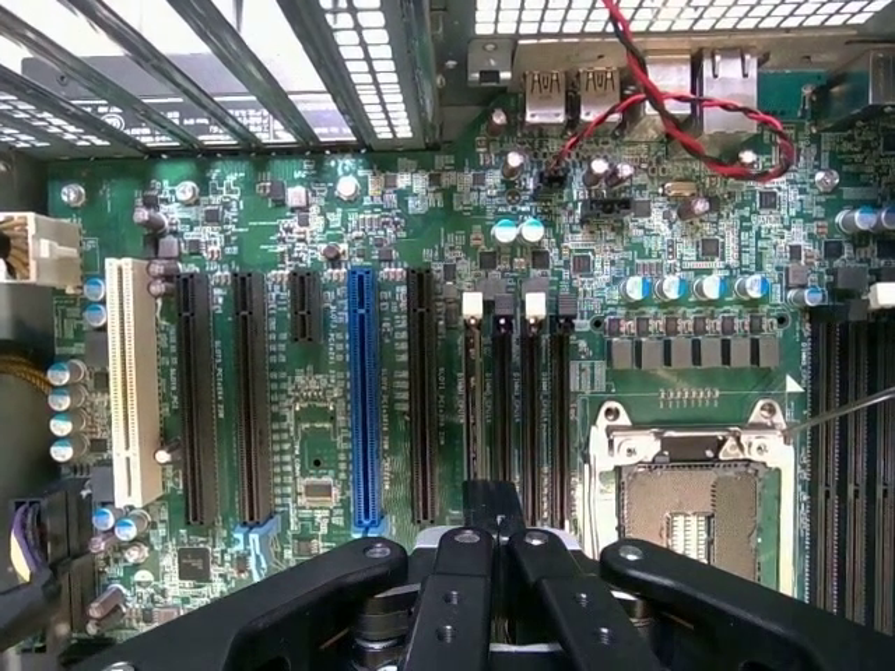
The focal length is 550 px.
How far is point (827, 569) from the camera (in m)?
0.199
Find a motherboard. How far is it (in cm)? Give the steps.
Position in the image: (309, 343)
Endpoints: (60, 376), (807, 334)
Span in pixels = sqrt((807 - 60)^2 + (376 - 334)^2) = 748 px
Physical span ≈ 26.7 cm
Distance from the camera = focal length * physical span / span in pixels = 550 * 26.7 / 748 = 19.6 cm
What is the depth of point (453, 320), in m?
0.199
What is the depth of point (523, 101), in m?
0.189
